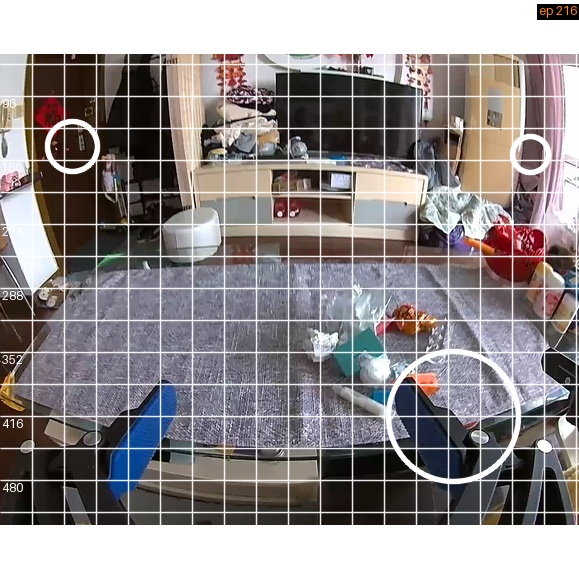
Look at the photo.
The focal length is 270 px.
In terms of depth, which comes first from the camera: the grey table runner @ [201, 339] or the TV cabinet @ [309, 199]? the grey table runner
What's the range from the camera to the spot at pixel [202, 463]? around 14.2 in
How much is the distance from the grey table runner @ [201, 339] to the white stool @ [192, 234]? around 39.5 in
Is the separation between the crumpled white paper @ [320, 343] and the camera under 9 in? no
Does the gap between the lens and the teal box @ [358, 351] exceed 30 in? no
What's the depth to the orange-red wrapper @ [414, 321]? around 14.9 in
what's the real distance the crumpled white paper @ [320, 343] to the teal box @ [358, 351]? around 1.9 in
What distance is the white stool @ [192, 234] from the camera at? around 49.7 in
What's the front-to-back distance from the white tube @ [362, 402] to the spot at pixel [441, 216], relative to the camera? around 47.1 in
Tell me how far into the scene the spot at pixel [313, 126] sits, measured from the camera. around 65.1 in
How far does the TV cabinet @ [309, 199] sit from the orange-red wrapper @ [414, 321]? around 61.2 in
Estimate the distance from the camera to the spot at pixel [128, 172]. around 69.2 in
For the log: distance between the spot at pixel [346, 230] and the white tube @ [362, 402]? around 59.3 in
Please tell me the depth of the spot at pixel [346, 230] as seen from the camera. around 66.2 in
